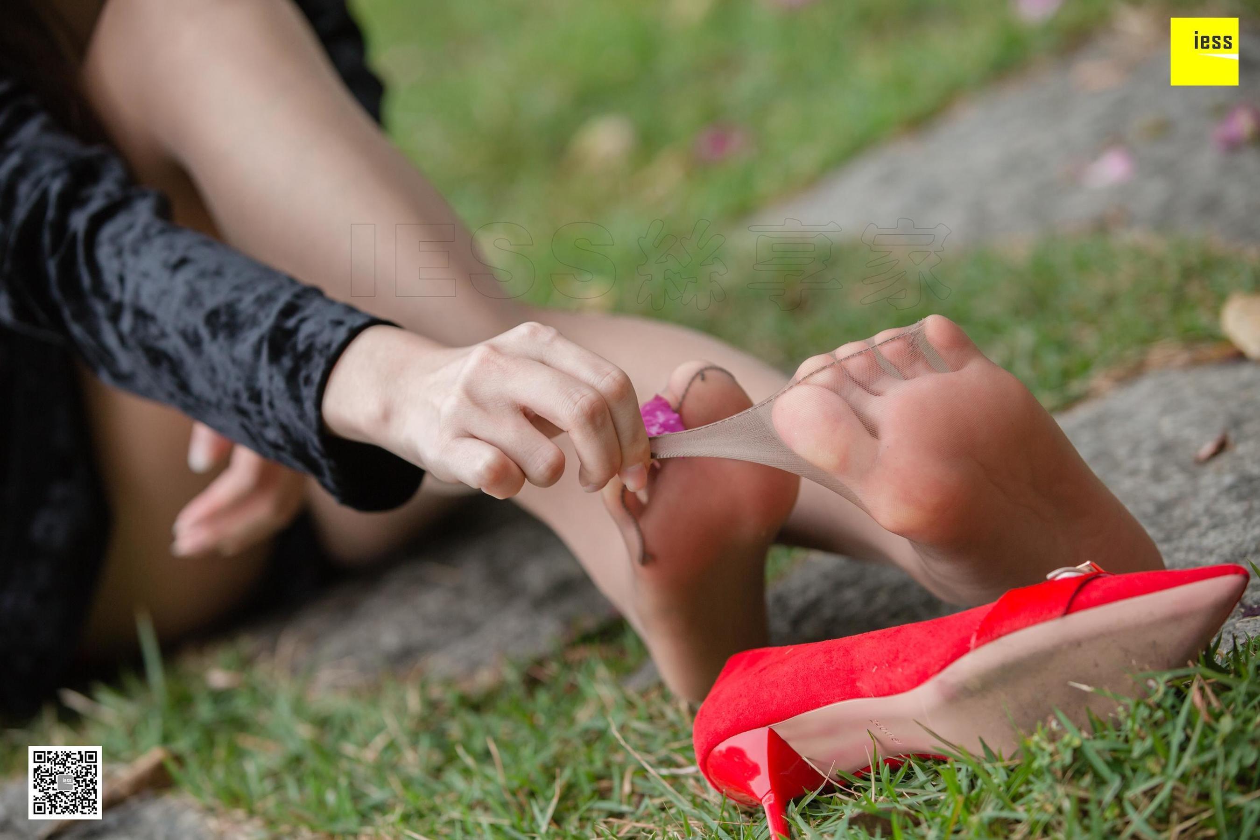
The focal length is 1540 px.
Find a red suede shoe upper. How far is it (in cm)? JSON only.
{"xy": [901, 653], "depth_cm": 61.3}
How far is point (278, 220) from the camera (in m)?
0.85
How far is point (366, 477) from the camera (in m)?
0.72
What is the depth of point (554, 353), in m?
0.63
